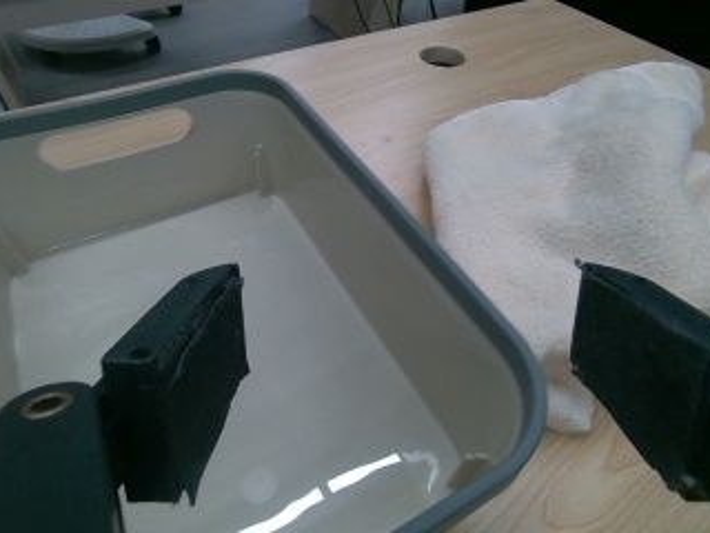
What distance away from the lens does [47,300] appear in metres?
0.275

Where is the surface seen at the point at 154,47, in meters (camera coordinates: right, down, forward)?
(-0.710, -0.773, 1.700)

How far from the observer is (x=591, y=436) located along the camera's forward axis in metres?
0.234

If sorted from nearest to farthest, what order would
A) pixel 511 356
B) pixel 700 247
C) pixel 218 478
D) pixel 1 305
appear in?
pixel 511 356
pixel 218 478
pixel 700 247
pixel 1 305

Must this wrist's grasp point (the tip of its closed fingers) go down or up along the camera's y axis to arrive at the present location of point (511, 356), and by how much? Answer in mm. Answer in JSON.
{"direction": "down", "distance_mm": 23}

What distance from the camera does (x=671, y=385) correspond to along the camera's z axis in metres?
0.072

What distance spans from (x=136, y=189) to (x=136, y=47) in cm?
171.4

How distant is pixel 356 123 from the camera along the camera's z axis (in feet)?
1.375

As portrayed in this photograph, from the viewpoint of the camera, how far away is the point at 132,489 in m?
0.070

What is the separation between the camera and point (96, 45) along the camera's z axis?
160.4 cm

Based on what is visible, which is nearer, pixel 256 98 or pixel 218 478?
pixel 218 478

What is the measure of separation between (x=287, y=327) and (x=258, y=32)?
184.0 cm

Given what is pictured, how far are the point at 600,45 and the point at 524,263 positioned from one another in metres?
0.414

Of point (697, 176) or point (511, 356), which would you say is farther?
point (697, 176)

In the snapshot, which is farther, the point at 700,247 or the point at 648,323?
the point at 700,247

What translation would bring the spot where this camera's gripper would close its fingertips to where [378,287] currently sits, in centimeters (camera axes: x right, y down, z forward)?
(0.1, 0.3, 13.4)

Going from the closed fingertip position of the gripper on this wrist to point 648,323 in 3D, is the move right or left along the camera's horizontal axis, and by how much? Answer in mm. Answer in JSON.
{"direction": "right", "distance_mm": 37}

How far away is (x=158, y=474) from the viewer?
6.9 centimetres

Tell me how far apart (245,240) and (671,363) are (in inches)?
10.68

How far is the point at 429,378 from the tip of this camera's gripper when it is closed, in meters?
0.131

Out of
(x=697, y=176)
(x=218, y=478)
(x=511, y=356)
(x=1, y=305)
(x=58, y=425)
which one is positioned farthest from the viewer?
(x=697, y=176)

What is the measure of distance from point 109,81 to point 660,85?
1649 mm

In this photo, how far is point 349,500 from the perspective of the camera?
8.34 inches

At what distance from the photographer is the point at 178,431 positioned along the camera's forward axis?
0.069m

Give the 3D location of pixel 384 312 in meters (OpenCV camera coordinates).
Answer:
(0.015, 0.024, 0.250)

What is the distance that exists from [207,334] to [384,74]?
453 millimetres

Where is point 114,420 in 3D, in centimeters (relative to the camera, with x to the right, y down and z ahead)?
(-3.4, 2.2, 6.7)
